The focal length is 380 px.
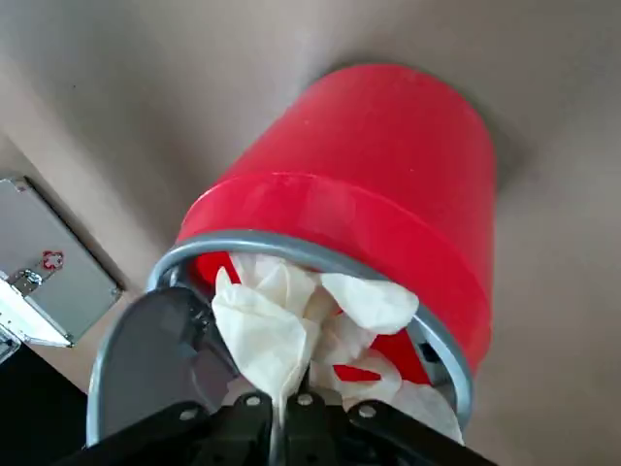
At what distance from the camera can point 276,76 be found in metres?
0.32

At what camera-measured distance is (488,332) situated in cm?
17.2

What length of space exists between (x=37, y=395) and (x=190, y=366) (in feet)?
4.62

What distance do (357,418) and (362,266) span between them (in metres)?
0.05

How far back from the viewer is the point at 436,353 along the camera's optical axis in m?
0.15

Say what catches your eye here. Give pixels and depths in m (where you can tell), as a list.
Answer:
- grey rim ring (291, 251)
- gloves (291, 320): 0.131 m

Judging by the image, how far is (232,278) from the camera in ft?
0.54

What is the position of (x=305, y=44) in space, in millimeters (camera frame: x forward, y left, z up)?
(294, 5, 150)

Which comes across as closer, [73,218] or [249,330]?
[249,330]

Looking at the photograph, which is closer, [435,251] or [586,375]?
[435,251]

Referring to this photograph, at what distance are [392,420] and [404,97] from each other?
19.1 cm

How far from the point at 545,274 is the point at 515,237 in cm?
5.0

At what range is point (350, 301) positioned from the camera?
0.14m

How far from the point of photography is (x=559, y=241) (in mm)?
319

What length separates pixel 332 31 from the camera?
0.923 ft

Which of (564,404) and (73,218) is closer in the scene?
(564,404)

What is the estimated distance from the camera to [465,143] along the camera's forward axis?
0.23 metres

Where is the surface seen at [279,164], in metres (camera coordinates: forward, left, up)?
(0.168, 0.014, 0.031)
